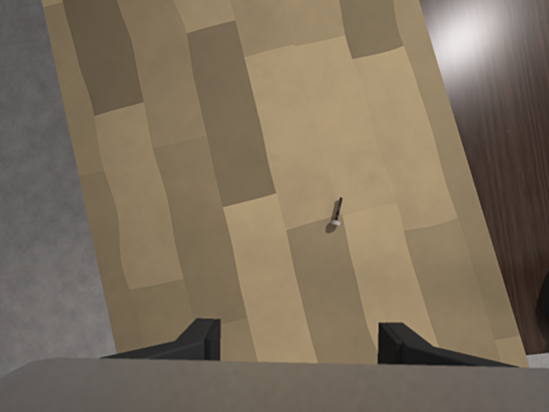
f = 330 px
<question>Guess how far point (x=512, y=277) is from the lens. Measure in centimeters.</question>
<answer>It's about 35.2cm away.</answer>
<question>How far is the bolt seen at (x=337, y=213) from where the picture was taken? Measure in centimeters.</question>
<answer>35.2cm, roughly.</answer>
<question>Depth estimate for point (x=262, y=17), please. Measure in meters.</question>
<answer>The depth is 0.375m.</answer>
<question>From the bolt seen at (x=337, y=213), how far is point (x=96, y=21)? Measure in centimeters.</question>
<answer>That's roughly 34.6cm.</answer>
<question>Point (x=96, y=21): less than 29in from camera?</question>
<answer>Yes.</answer>
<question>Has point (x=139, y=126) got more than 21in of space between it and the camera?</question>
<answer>No.</answer>
